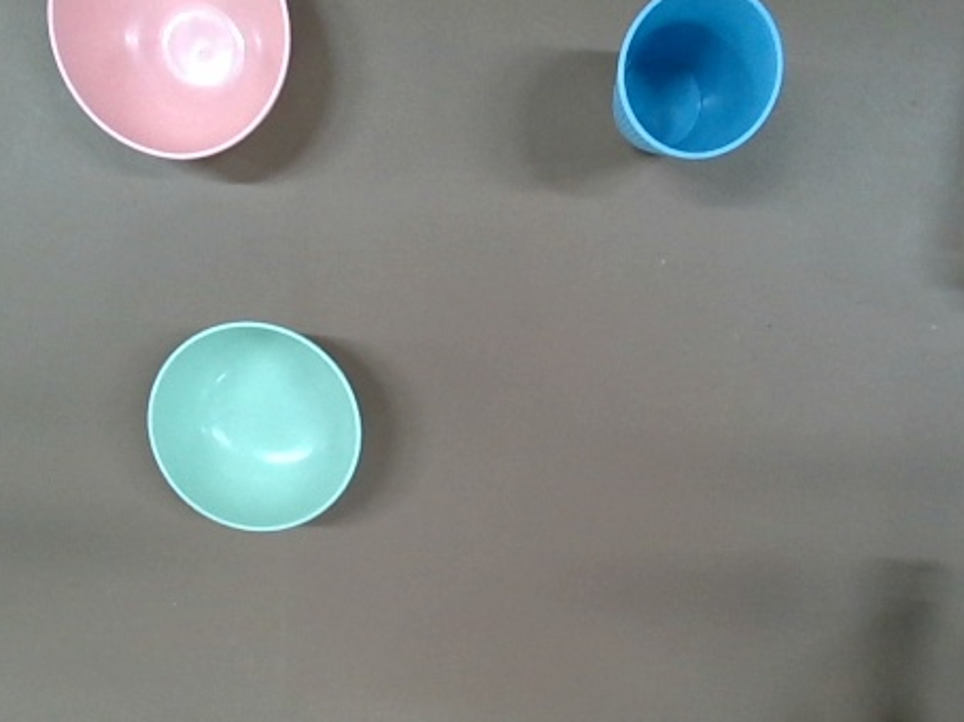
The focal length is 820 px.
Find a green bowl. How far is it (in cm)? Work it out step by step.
Location: (255, 419)
Edges: (149, 426), (359, 426)
Span in the image = 359 − 149 = 210 px
Physical span ≈ 13.5 cm
Depth = focal length × physical span / span in the image = 820 × 13.5 / 210 = 52.7 cm
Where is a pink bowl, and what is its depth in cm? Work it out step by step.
Location: (170, 47)
Edges: (56, 60), (287, 60)
Span in the image = 287 − 56 = 231 px
Physical span ≈ 13.1 cm
Depth = focal length × physical span / span in the image = 820 × 13.1 / 231 = 46.5 cm
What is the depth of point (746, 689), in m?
0.63
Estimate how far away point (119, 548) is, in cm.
60.3
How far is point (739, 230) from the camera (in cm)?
53.8
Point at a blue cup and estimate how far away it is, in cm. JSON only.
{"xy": [703, 58], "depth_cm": 47.9}
